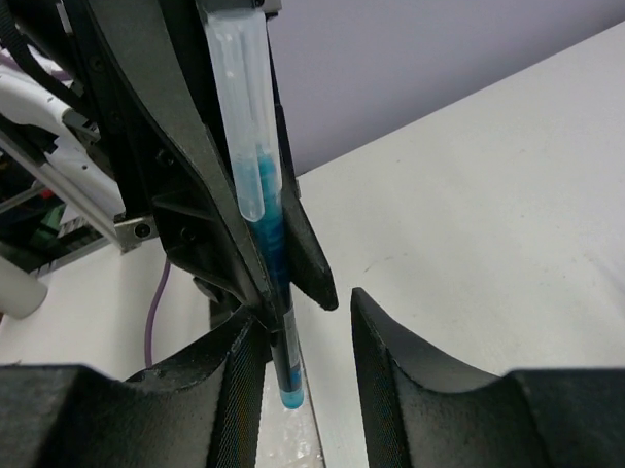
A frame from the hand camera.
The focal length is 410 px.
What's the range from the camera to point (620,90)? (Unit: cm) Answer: 57.8
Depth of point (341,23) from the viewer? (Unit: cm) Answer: 62.4
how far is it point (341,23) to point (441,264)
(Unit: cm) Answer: 40.0
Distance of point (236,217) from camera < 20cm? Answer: yes
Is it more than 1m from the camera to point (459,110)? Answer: no
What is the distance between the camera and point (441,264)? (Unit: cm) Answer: 51.1
